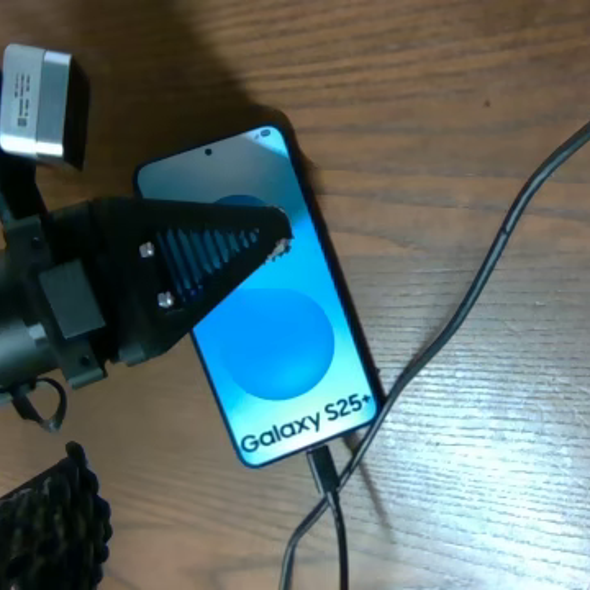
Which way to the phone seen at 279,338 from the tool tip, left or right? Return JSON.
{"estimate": "left"}
